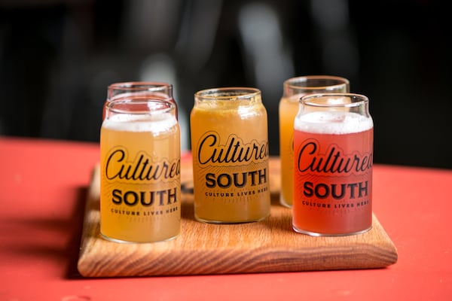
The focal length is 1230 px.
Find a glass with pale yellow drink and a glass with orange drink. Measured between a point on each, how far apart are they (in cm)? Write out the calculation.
Glass with pale yellow drink: pixel (139, 171), depth ≈ 80.8 cm
Glass with orange drink: pixel (229, 156), depth ≈ 84.9 cm
Difference in the image plane ≈ 6.0 cm
Depth difference = 84.9 - 80.8 = 4.1 cm
Straight-line distance = √(difference in the image plane² + depth difference²) = √(6.0² + 4.1²) = 7.3 cm
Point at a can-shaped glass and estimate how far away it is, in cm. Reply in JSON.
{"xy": [333, 165], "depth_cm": 81.1}
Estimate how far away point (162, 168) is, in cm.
81.2
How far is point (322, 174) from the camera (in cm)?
81.3
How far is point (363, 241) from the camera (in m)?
0.801
